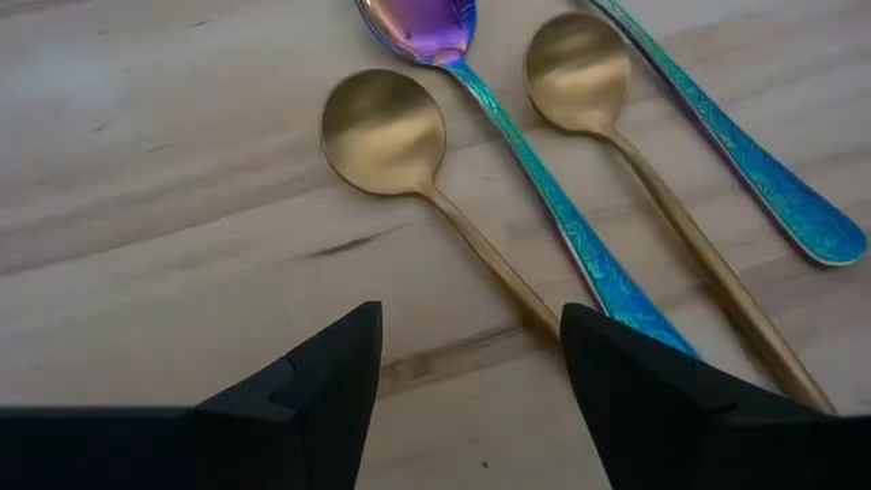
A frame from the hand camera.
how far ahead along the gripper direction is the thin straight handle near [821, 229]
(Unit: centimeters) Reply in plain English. Counting only the direction the gripper points, the thin straight handle near [821, 229] is ahead of the jaw tips by 3.0 centimeters.
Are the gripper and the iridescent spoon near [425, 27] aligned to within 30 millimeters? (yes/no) no
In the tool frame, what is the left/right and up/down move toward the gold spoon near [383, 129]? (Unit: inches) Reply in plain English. To center the gold spoon near [383, 129] on the tool axis, the gripper moves 1.1 inches left and 1.7 inches up.
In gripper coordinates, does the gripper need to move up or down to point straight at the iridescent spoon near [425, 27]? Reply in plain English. In the end effector's frame, pointing straight at the iridescent spoon near [425, 27] requires the gripper to move up.
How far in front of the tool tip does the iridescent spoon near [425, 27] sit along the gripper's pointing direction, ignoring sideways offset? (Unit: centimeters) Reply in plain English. To be level with the iridescent spoon near [425, 27], the gripper must still advance 6.7 centimeters.
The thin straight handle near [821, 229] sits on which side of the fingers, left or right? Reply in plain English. For alignment with the thin straight handle near [821, 229], the direction of travel is right.
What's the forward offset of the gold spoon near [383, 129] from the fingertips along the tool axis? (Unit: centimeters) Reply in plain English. Measured along the approach axis, the fingertips are short of the gold spoon near [383, 129] by 4.1 centimeters.
